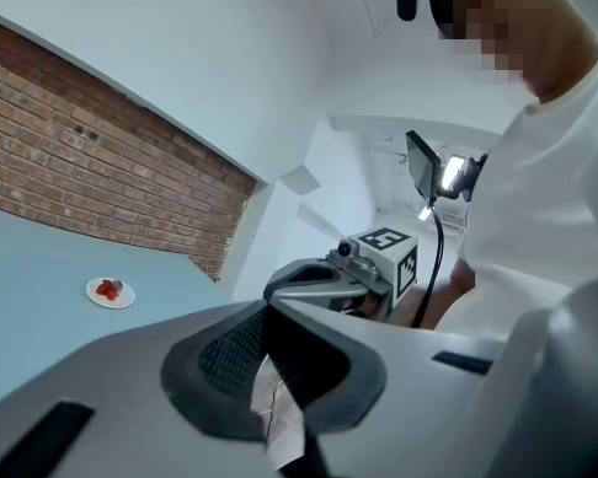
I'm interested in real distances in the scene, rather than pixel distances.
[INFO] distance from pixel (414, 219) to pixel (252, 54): 551.4 cm
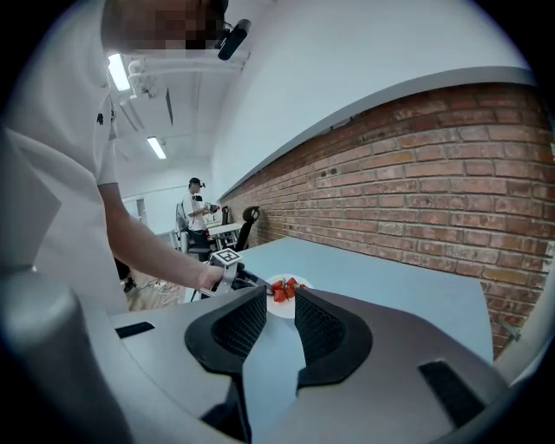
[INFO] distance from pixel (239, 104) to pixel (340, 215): 164.8 cm
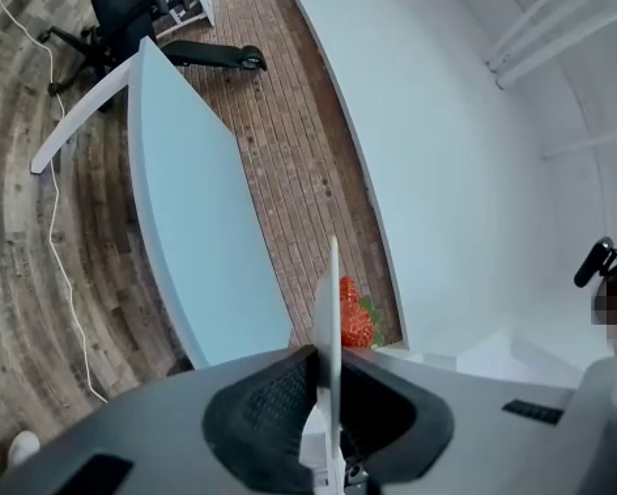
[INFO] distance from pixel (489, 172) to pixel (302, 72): 139.4 cm
